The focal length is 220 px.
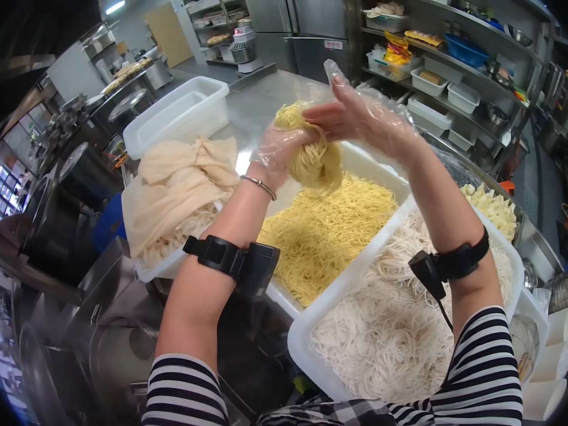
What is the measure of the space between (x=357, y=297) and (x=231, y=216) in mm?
343

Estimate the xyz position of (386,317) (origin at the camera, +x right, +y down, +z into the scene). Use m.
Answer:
(0.219, 0.225, 0.393)

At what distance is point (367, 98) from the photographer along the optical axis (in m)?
0.19

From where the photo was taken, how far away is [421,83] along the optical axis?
120.8 centimetres

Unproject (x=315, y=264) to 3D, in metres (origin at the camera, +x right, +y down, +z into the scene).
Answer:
(0.077, 0.125, 0.516)

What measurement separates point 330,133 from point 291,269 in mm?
339

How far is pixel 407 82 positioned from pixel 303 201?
1645mm

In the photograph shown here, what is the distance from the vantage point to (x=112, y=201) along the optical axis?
1.69 meters

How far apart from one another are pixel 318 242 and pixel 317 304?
0.18 metres

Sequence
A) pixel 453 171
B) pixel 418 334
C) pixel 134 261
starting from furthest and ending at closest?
pixel 453 171, pixel 134 261, pixel 418 334

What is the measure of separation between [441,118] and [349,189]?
1484mm

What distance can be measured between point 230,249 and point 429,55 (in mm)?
2028

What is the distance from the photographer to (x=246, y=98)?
1.09 m

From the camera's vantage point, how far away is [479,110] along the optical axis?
1111 mm

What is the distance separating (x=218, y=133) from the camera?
0.98 metres

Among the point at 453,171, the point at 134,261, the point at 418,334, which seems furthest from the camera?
the point at 453,171

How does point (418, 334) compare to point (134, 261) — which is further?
point (134, 261)

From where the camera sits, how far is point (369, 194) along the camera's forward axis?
0.56 meters

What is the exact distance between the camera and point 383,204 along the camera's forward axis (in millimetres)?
537

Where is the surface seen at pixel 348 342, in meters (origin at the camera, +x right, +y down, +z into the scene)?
(0.135, 0.272, 0.386)

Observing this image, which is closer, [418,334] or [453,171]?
[418,334]

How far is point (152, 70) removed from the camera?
3.43 metres
